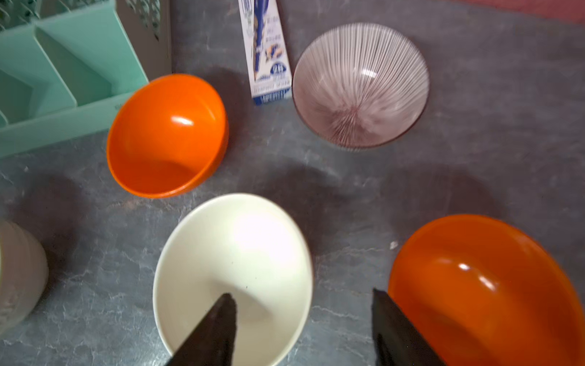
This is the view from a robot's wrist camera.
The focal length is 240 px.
### distance camera the point at (x=411, y=283)
Use cm. Tell me briefly.
The camera is 19.3 cm from the point at (x=411, y=283).

### distance from camera to the point at (x=581, y=89) (cm)? Tell me briefly.
It's roughly 22.7 cm from the lens.

### Is the point at (x=239, y=7) nearer the camera than the point at (x=361, y=238), or is it the reverse? Tell me briefly.
The point at (x=361, y=238) is nearer the lens.

